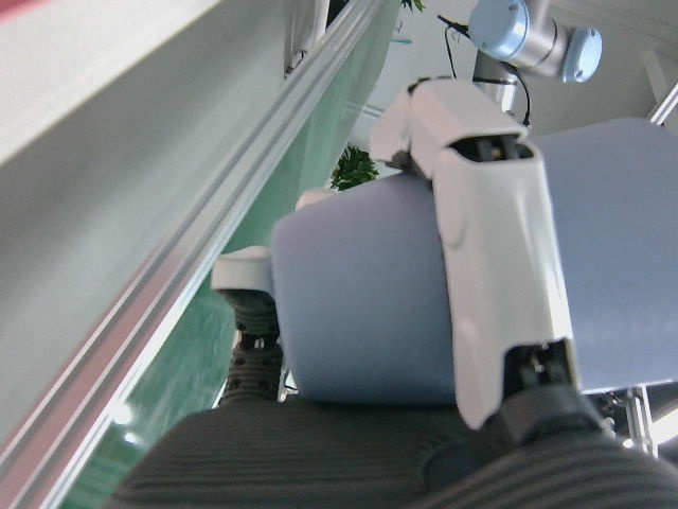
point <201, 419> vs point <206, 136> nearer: point <201, 419>
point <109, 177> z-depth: 571 millimetres
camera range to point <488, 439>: 74 millimetres
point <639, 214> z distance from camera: 96 millimetres
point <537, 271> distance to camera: 78 millimetres
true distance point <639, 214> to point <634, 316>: 20 millimetres
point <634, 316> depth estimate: 95 millimetres
